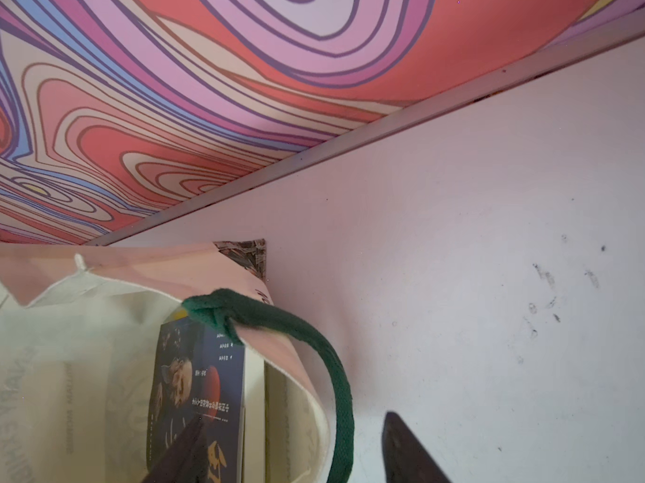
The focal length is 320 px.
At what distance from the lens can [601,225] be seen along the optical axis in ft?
0.810

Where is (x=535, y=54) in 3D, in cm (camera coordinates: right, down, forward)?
(19.2, -15.8, 30.8)

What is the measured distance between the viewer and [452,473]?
241 millimetres

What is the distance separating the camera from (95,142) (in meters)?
0.379

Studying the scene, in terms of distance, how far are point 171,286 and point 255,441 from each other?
0.112 metres

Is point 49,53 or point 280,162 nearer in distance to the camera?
point 49,53

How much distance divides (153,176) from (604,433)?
528 mm

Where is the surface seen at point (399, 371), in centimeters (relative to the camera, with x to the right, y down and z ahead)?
(6.6, 10.5, 27.7)

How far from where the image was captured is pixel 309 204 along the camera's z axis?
1.206 feet

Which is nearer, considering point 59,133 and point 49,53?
point 49,53

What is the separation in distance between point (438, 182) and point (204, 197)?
0.337 m

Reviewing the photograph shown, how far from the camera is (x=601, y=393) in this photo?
0.724 ft

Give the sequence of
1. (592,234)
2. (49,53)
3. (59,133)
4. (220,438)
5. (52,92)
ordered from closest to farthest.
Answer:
(220,438)
(592,234)
(49,53)
(52,92)
(59,133)

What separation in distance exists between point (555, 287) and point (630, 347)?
5.1cm

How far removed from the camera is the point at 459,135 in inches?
12.29

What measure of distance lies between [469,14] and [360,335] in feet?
0.893

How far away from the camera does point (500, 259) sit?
10.56 inches

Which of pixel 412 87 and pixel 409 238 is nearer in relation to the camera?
pixel 409 238

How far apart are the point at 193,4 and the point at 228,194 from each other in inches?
9.27

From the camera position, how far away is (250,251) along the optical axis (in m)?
0.375

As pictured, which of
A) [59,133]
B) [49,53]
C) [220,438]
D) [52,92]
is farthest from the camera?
[59,133]

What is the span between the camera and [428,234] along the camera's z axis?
299 mm

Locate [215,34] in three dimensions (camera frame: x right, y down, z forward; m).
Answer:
(-0.095, -0.170, 0.277)
